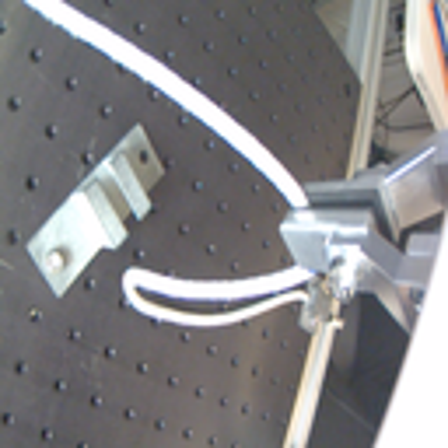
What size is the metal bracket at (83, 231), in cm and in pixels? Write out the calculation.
Real span ≈ 8.8 cm
Opposite edges: (44, 274), (154, 156)
Span in the image = √((154 − 44)² + (274 − 156)²) = 161 px
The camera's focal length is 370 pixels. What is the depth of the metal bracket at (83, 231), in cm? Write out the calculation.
Depth = focal length × real span ÷ span in the image = 370 × 8.8 ÷ 161 = 20.2 cm
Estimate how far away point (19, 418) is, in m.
0.18
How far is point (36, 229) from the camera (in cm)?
19.1
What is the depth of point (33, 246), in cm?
18.7
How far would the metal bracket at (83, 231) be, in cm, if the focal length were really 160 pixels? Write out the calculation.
Depth = focal length × real span ÷ span in the image = 160 × 8.8 ÷ 161 = 8.7 cm
